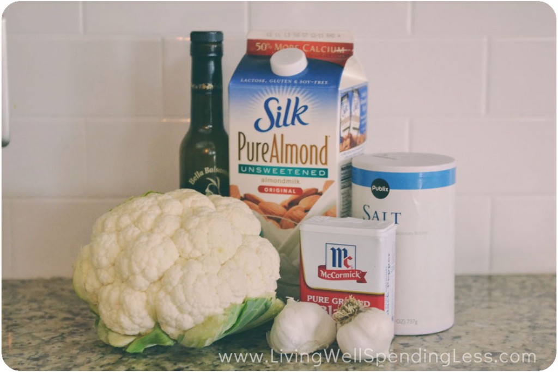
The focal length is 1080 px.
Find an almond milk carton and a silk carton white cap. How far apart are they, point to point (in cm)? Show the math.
Almond milk carton: pixel (296, 134), depth ≈ 90.6 cm
Silk carton white cap: pixel (288, 62), depth ≈ 90.9 cm
Gap across the image ≈ 6.1 cm
Depth gap = 90.9 − 90.6 = 0.3 cm
Distance = √(gap across the image² + depth gap²) = √(6.1² + 0.3²) = 6.1 cm
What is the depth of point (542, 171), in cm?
104.7
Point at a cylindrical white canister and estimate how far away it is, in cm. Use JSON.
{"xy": [416, 231], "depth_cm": 87.9}
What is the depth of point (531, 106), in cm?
103.7
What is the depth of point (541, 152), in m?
1.04
